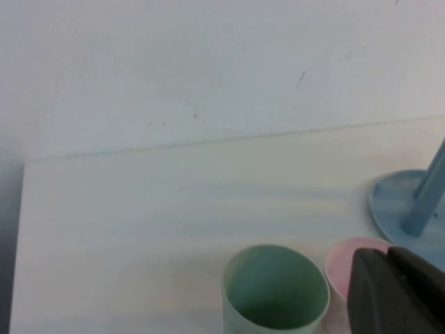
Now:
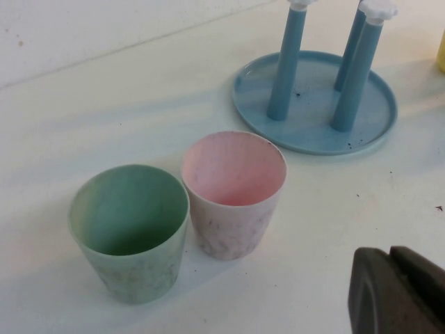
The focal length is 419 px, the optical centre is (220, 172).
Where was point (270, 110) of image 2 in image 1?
[406, 224]
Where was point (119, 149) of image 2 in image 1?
[256, 223]
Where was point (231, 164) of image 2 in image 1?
hidden
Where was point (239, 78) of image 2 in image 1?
[378, 185]
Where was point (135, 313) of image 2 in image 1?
out of view
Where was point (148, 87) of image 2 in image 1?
[290, 173]
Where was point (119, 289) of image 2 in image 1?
out of view
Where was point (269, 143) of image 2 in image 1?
hidden
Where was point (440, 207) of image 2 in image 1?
out of view
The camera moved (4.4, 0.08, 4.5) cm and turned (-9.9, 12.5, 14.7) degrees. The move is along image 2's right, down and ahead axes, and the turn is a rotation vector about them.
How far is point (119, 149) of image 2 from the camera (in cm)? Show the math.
In image 1: (256, 223)
Lens distortion: small
Without the rotation = (256, 223) rotated by (9.9, -12.5, -14.7) degrees = (167, 152)
Disparity in x = 167 − 119 = 48 px
Pixels from centre = 167 − 220 = -53 px
Depth = (focal length × move right − pixels from centre × move ahead) ÷ disparity = (419 × 4.4 − (-53) × 4.5) ÷ 48 = (1843.6 − (-238.5)) ÷ 48 = 2082.1 ÷ 48 = 43.4 cm
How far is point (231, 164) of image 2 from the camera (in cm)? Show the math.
In image 1: hidden, so can't triangulate
Depth ≈ 34.0 cm
